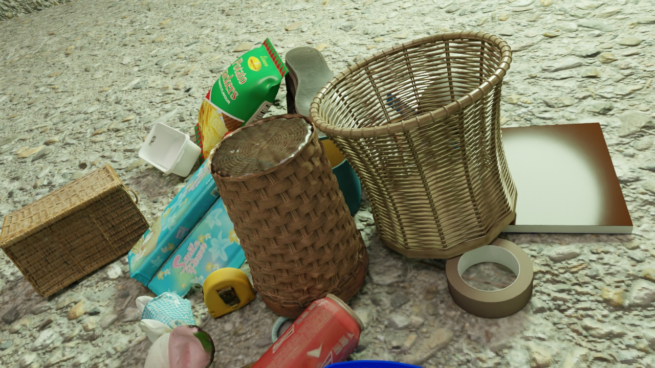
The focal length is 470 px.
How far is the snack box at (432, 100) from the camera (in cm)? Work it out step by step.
Endpoints: (389, 121), (467, 86)
True size ≈ 14.2 cm
Size in pixels = √((467 − 389)² + (121 − 86)²) = 85 px
Distance from the camera = focal length × true size ÷ size in pixels = 470 × 14.2 ÷ 85 = 78.5 cm
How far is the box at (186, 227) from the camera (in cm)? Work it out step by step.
Endpoints: (214, 180), (131, 278)
True size ≈ 18.4 cm
Size in pixels = √((214 − 131)² + (278 − 180)²) = 128 px
Distance from the camera = focal length × true size ÷ size in pixels = 470 × 18.4 ÷ 128 = 67.6 cm
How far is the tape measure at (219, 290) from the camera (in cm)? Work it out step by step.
Endpoints: (203, 299), (249, 279)
True size ≈ 6.4 cm
Size in pixels = √((249 − 203)² + (299 − 279)²) = 50 px
Distance from the camera = focal length × true size ÷ size in pixels = 470 × 6.4 ÷ 50 = 60.2 cm
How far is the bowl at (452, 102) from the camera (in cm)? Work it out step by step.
Endpoints: (416, 107), (498, 103)
True size ≈ 12.7 cm
Size in pixels = √((498 − 416)² + (107 − 103)²) = 82 px
Distance from the camera = focal length × true size ÷ size in pixels = 470 × 12.7 ÷ 82 = 72.8 cm
